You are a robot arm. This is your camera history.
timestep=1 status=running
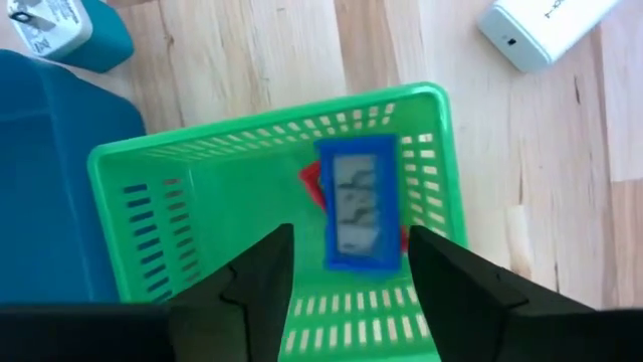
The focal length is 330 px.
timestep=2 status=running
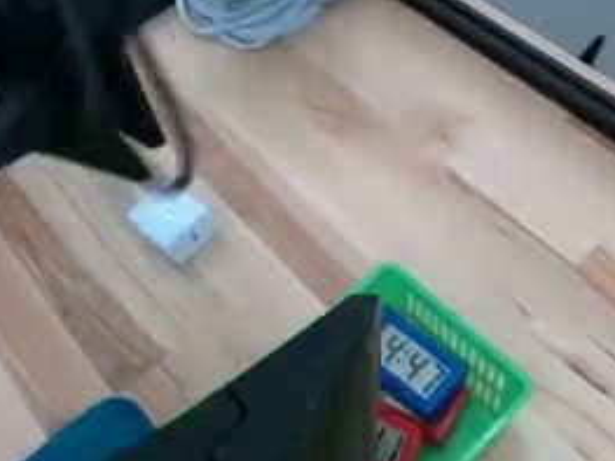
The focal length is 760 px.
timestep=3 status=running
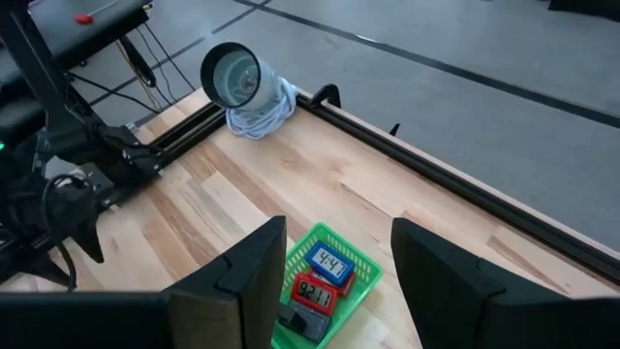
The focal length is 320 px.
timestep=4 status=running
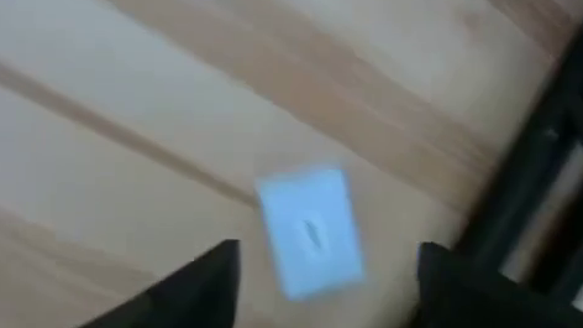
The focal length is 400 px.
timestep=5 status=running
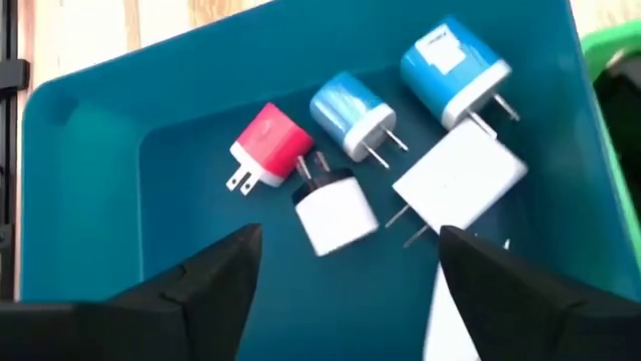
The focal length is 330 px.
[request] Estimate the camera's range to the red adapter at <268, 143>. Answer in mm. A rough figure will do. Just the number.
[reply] 165
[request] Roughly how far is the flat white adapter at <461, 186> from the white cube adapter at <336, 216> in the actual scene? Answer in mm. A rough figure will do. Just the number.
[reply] 57
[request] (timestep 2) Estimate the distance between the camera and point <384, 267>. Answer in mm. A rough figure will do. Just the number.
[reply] 433
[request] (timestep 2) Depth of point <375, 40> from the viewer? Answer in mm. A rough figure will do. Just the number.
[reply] 623
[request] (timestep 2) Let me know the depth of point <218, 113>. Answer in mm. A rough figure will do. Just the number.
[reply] 615
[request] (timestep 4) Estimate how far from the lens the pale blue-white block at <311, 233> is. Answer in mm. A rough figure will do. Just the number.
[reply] 184
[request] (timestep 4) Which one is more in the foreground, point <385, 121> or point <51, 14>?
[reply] point <51, 14>
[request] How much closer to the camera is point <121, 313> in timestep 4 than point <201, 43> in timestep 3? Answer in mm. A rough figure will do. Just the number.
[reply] 2875
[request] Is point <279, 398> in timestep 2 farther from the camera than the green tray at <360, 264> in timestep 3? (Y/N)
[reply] N
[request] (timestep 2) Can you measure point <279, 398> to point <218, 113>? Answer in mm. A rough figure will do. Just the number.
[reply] 554
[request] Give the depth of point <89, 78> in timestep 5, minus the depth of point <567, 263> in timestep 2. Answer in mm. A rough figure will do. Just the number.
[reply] -300
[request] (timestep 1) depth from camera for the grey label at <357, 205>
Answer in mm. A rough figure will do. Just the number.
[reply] 157
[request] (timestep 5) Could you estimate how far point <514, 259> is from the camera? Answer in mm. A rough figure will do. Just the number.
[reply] 80
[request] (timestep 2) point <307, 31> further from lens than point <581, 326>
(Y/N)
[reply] Y
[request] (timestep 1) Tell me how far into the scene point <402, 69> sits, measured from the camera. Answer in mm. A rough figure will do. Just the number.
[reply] 178
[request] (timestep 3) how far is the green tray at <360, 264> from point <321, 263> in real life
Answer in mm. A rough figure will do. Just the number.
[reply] 56
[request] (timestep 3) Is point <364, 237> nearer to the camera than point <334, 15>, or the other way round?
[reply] point <364, 237>
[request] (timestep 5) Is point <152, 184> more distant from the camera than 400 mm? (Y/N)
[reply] N
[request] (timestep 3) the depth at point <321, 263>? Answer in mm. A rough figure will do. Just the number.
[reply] 434
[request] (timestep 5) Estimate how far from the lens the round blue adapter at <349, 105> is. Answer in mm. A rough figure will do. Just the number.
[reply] 154
